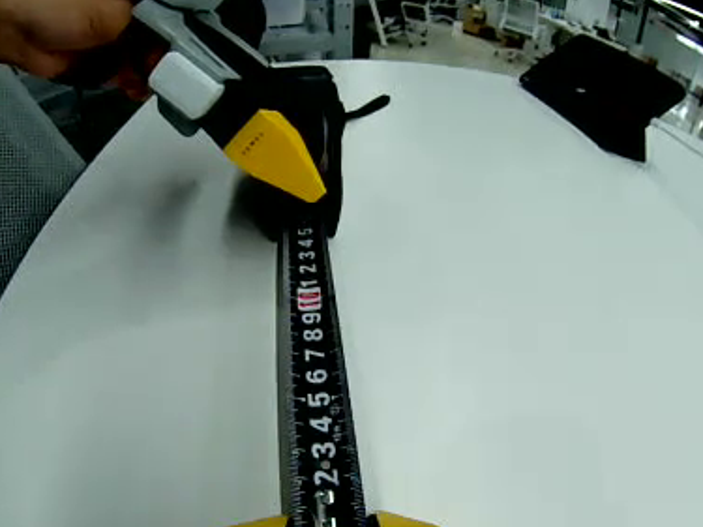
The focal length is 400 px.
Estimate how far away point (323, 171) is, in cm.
19.2
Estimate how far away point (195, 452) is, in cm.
14.2
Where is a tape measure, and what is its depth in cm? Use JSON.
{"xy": [321, 484], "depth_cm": 11.7}
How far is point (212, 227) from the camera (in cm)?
22.9
